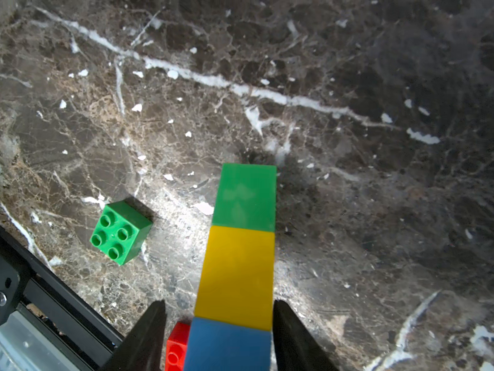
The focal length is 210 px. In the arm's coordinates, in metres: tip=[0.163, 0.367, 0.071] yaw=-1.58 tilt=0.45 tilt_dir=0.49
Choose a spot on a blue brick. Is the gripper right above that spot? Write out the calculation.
Blue brick: pixel (225, 347)
Spot straight below the gripper: (218, 309)
Gap right in the image ~ 0.007 m
Gap up in the image ~ 0.000 m
Image right, in the arm's axes = (cos(yaw), sin(yaw)) = (cos(-1.58), sin(-1.58)) = (-0.009, -1.000)
Image up, in the arm's axes = (-sin(yaw), cos(yaw)) = (1.000, -0.009)
Move = gap right * image right + gap up * image up = 0.007 * (-0.009, -1.000) + 0.000 * (1.000, -0.009) = (0.000, -0.007) m
New position = tip + move = (0.163, 0.367) + (0.000, -0.007) = (0.163, 0.360) m
Distance to move = sqrt(0.000**2 + (-0.007)**2) = 0.007 m
Lined up (within 0.02 m)? 0.007 < 0.02, so yes
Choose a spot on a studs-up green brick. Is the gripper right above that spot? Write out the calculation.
Studs-up green brick: pixel (122, 228)
Spot straight below the gripper: (218, 309)
Gap right in the image ~ -0.077 m
Gap up in the image ~ 0.021 m
Image right, in the arm's axes = (cos(yaw), sin(yaw)) = (cos(-1.58), sin(-1.58)) = (-0.009, -1.000)
Image up, in the arm's axes = (-sin(yaw), cos(yaw)) = (1.000, -0.009)
Move = gap right * image right + gap up * image up = -0.077 * (-0.009, -1.000) + 0.021 * (1.000, -0.009) = (0.022, 0.077) m
New position = tip + move = (0.163, 0.367) + (0.022, 0.077) = (0.185, 0.444) m
Distance to move = sqrt(0.022**2 + 0.077**2) = 0.080 m
Lined up (within 0.02 m)? 0.080 >= 0.02, so no
